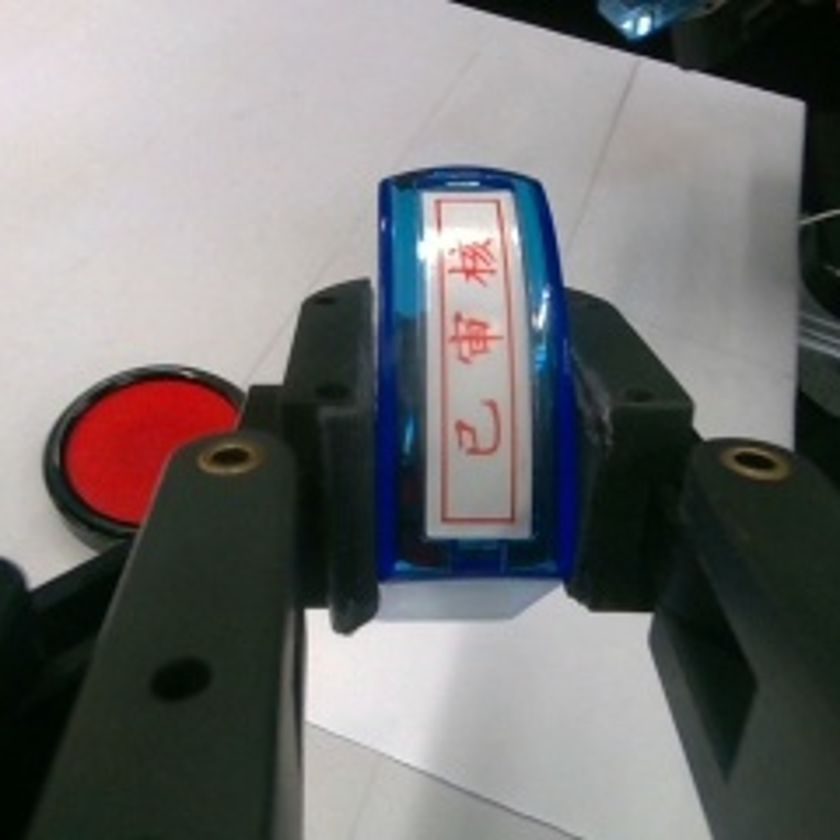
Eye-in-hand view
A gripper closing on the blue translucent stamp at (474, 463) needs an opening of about 2.4 centimeters.
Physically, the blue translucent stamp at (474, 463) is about 5.6 centimeters in length.
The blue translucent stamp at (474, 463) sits 9.5 centimeters from the camera.
